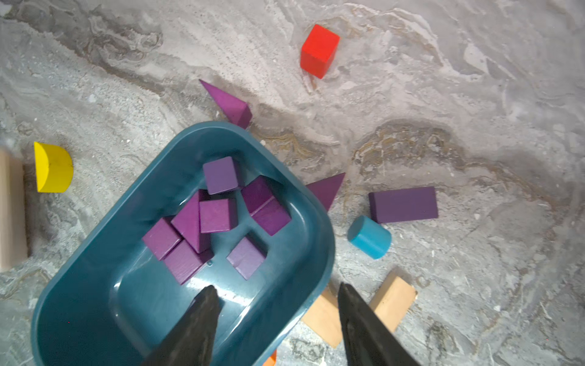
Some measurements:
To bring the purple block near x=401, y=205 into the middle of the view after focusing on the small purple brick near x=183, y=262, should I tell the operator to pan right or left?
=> right
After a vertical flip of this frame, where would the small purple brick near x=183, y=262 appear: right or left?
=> left
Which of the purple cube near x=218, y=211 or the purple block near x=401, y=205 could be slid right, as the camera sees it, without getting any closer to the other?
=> the purple block
